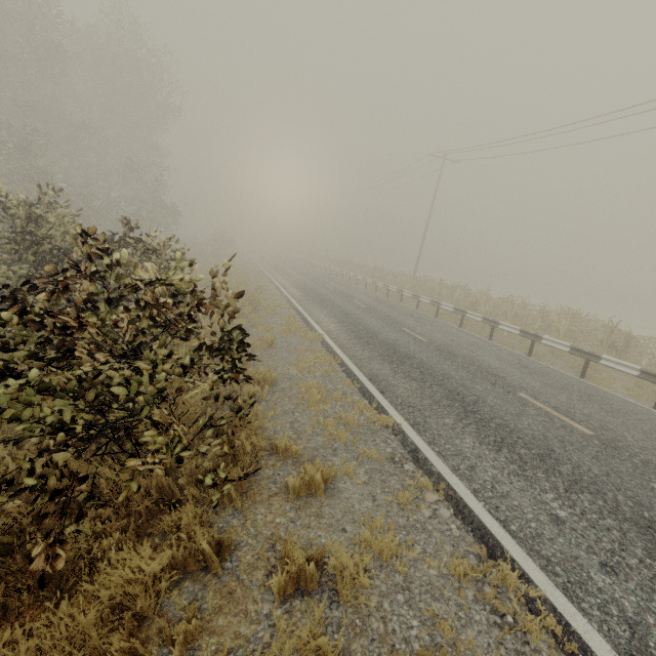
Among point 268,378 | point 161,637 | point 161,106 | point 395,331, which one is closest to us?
point 161,637

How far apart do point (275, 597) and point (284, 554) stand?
41 cm

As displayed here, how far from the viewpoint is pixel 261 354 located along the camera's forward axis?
9.24 metres

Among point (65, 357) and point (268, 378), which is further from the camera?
point (268, 378)

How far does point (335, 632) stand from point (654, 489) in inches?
206

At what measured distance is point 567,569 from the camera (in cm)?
349

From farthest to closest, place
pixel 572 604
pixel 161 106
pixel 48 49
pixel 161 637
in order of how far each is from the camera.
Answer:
pixel 161 106 → pixel 48 49 → pixel 572 604 → pixel 161 637

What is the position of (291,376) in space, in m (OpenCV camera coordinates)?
(-0.88, 1.18, 7.97)

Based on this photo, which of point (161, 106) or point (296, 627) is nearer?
point (296, 627)

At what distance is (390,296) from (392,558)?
21876mm

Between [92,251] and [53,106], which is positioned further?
[53,106]

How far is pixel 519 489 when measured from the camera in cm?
461

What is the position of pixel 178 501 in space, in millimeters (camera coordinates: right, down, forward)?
(-1718, 2002, 3779)

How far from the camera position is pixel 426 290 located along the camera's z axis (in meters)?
24.3

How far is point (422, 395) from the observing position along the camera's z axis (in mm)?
7320

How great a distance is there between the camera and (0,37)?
722 inches

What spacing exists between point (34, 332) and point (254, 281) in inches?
764

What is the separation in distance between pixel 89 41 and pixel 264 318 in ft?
90.1

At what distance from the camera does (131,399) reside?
2949 millimetres

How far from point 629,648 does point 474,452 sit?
266 centimetres

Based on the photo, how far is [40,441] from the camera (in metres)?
2.66

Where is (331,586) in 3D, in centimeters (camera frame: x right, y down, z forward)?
(3, 251, 319)
